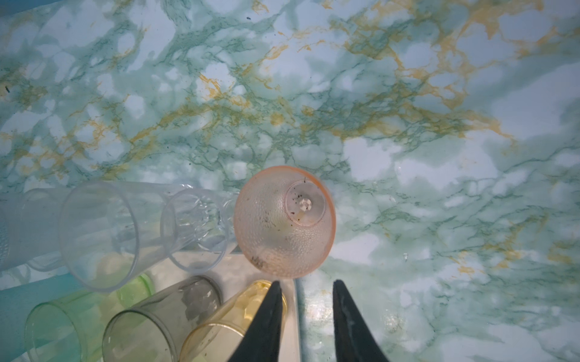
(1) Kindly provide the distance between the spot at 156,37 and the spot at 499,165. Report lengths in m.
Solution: ~0.391 m
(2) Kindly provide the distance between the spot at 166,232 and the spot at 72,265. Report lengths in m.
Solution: ~0.077 m
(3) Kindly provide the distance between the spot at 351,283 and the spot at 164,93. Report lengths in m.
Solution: ~0.301 m
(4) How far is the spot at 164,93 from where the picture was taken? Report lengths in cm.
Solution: ~24.9 cm
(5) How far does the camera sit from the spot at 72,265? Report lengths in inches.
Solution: ~6.7 in
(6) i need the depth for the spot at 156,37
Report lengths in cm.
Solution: ~24.9 cm
